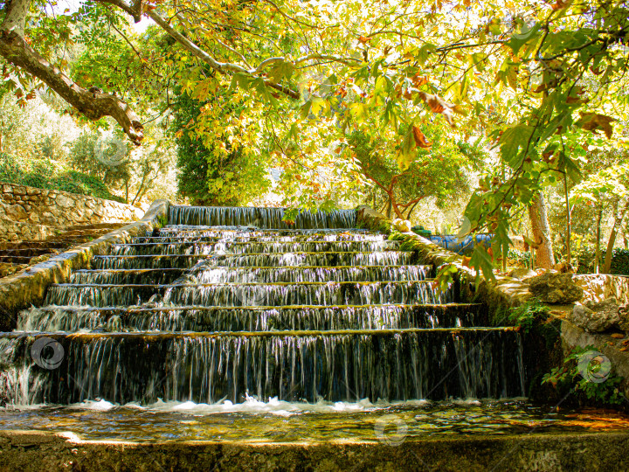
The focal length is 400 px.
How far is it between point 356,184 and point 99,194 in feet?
42.7

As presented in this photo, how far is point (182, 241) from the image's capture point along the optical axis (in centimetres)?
901

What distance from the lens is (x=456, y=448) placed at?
6.30ft

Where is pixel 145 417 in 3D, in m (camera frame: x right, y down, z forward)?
(-1.43, 1.54, 3.31)

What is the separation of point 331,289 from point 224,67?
11.1 ft

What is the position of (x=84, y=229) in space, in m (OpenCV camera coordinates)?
(-6.48, -0.18, 10.95)

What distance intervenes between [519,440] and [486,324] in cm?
342

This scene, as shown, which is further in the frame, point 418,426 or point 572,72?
point 418,426

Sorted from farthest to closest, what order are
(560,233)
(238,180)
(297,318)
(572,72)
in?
(560,233) → (238,180) → (297,318) → (572,72)

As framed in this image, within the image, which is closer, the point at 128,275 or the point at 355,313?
the point at 355,313

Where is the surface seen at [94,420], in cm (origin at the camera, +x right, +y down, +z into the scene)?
(-177, 148, 313)

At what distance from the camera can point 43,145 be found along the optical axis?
24783 mm

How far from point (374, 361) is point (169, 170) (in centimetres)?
2375

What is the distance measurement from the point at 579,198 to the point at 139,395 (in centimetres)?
907

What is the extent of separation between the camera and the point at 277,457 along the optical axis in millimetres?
1903

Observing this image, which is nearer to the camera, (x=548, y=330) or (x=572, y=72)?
(x=572, y=72)

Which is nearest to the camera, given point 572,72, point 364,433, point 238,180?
point 572,72

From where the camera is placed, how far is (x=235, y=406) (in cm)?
386

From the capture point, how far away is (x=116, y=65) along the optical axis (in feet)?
31.3

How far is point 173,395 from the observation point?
400cm

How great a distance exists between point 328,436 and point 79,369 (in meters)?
3.05

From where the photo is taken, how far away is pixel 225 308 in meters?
4.91

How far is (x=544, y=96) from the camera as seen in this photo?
4.95 ft
